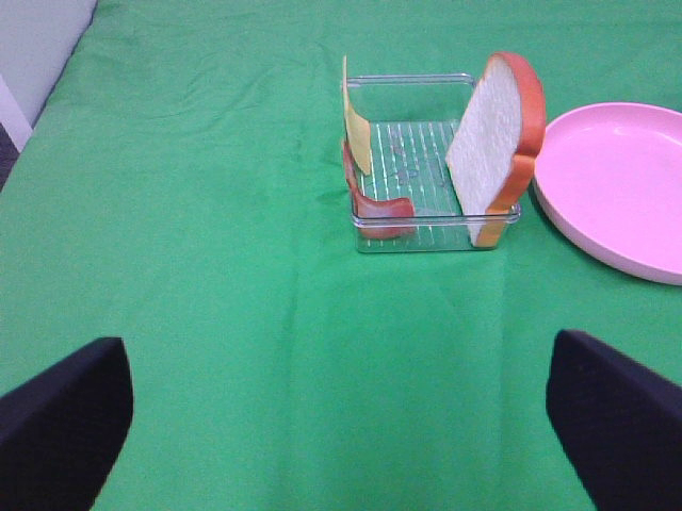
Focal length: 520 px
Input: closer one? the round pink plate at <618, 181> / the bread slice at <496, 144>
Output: bread slice
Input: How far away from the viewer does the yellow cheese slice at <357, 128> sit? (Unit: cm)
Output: 51.0
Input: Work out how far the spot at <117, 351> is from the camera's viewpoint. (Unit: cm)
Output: 11.3
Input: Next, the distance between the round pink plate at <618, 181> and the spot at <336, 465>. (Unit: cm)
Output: 36.4
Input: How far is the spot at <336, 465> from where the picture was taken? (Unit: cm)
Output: 34.0
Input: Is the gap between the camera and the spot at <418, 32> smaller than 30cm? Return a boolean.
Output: False
